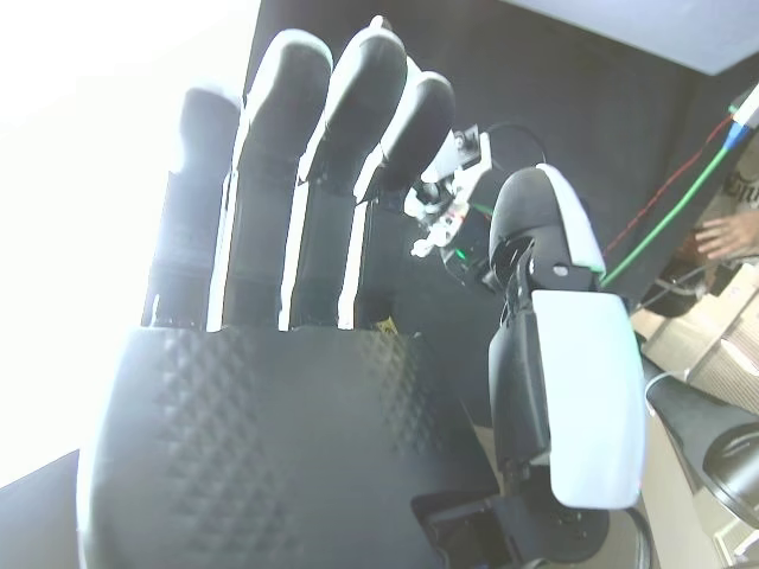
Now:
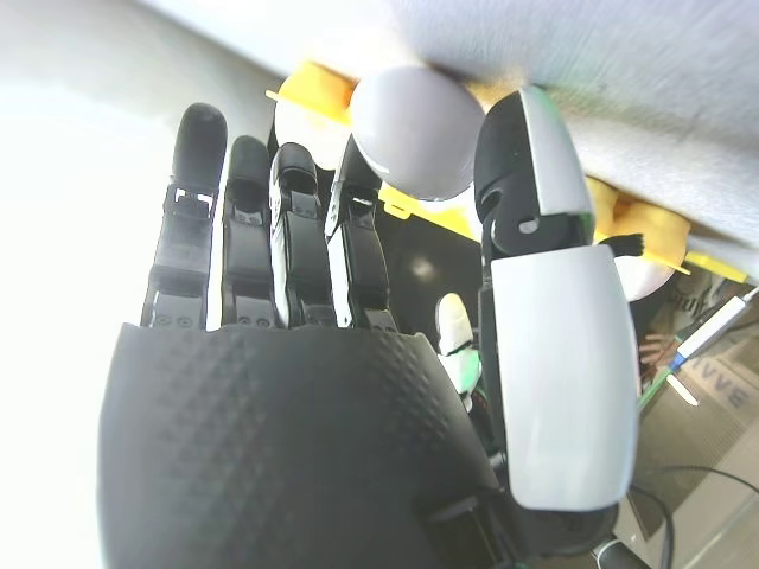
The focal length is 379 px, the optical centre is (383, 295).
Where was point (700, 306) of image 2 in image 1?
out of view
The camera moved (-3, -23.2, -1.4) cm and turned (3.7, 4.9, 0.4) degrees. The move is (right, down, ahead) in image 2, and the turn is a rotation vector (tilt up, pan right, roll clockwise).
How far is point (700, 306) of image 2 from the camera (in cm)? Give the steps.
In image 1: out of view, so can't triangulate
Estimated depth ≈ 101.6 cm
